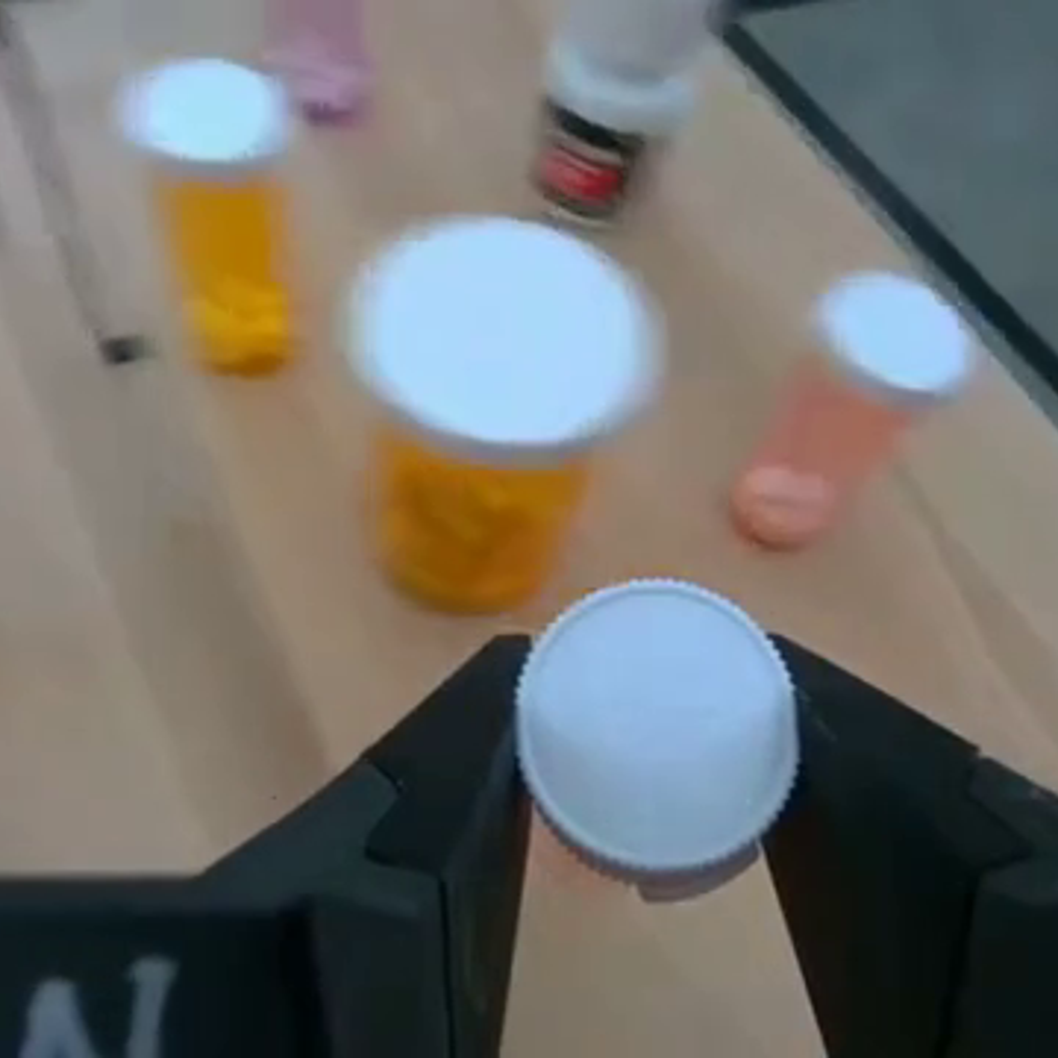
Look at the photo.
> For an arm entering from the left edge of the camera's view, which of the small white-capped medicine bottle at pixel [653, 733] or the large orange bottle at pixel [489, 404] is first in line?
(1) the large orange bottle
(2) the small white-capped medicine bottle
(1) the large orange bottle
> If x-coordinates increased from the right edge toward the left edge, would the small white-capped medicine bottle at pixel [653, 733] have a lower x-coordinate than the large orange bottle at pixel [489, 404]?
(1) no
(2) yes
(2) yes
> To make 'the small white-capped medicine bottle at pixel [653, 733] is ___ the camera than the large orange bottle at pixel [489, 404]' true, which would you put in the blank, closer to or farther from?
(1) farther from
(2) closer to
(2) closer to
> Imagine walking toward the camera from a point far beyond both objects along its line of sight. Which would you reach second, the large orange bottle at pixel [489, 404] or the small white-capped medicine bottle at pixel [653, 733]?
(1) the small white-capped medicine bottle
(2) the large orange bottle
(1) the small white-capped medicine bottle
